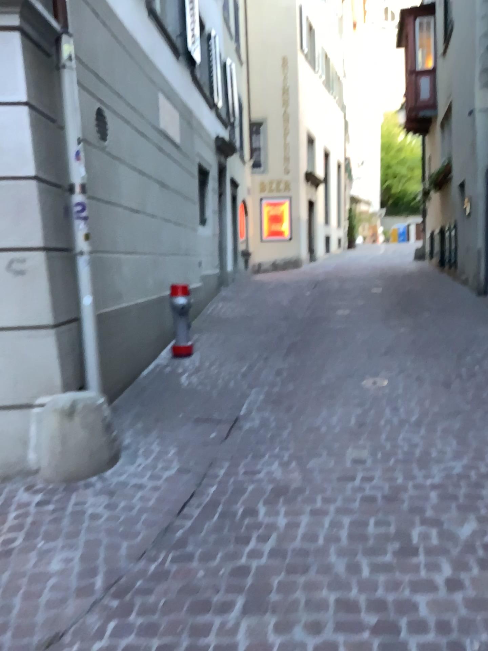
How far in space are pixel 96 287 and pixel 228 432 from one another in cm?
139

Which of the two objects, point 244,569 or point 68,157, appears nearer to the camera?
point 244,569

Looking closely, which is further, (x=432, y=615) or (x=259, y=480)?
(x=259, y=480)

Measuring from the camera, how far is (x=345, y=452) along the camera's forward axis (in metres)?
3.24

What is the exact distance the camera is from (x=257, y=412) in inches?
157

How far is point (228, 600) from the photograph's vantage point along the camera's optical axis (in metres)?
2.03

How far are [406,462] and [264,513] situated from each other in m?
0.93

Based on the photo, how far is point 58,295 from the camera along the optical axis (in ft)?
10.9

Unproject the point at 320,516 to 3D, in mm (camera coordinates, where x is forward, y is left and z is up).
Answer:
(2564, -364, -931)

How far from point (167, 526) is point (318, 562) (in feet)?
2.55

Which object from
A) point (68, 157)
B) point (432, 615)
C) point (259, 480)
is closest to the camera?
point (432, 615)

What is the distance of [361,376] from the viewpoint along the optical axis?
457cm

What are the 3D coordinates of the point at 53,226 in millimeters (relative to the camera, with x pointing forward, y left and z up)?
(3342, 1163, 564)

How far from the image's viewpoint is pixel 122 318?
14.9 feet

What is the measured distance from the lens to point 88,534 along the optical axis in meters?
2.59

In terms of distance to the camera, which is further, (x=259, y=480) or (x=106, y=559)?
(x=259, y=480)

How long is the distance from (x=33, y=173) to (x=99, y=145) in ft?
3.60

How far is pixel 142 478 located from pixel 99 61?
3.25 m

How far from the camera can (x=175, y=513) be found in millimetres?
2717

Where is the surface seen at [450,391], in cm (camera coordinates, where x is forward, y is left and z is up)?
(400, -152, -54)

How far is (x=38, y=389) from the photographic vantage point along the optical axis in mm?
3322

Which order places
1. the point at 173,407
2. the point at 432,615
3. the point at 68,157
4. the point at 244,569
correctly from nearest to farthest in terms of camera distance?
the point at 432,615 → the point at 244,569 → the point at 68,157 → the point at 173,407

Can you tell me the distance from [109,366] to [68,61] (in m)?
2.17
